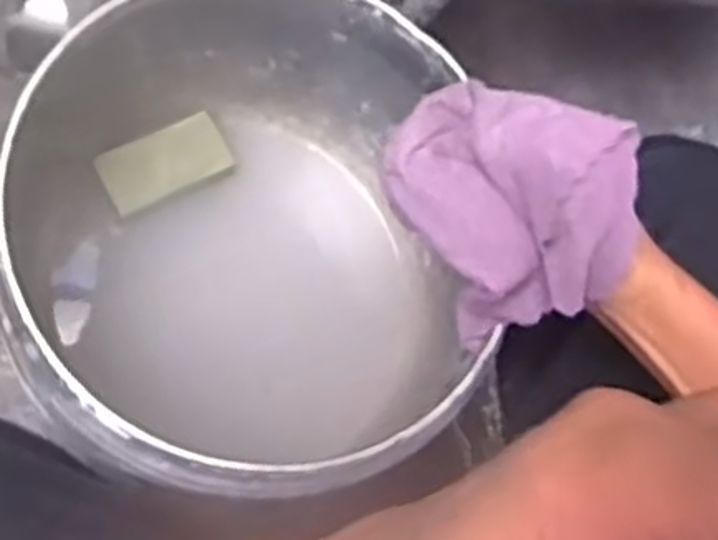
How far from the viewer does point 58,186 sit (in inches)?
28.63

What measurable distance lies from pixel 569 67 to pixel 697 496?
3.112 ft

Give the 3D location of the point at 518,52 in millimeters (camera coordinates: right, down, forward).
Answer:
(155, -213, 1052)

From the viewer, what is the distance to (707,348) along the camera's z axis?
0.551 m

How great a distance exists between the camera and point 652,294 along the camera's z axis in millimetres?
555

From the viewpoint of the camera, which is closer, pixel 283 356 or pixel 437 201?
pixel 437 201

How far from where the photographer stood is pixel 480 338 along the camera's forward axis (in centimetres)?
61.1

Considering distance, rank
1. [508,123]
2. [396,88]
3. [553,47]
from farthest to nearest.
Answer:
[553,47] > [396,88] > [508,123]

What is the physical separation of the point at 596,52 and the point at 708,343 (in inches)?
22.49

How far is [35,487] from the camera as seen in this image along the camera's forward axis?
62.7 centimetres

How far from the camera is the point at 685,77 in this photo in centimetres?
109.7

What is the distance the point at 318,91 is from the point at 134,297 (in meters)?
0.193

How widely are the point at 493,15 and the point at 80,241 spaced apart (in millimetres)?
499

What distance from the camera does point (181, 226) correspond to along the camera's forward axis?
76.1 centimetres

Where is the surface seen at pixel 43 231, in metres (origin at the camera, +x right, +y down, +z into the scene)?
(-0.218, -0.027, 0.719)

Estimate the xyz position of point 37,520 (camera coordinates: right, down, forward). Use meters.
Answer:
(-0.191, 0.149, 0.619)

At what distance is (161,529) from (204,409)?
98mm

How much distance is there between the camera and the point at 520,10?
1.032 meters

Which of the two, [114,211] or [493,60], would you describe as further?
[493,60]

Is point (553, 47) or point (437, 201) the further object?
point (553, 47)

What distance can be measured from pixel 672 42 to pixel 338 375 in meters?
0.563

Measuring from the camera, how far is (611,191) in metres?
0.533

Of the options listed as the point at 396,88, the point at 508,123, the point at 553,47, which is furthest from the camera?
the point at 553,47
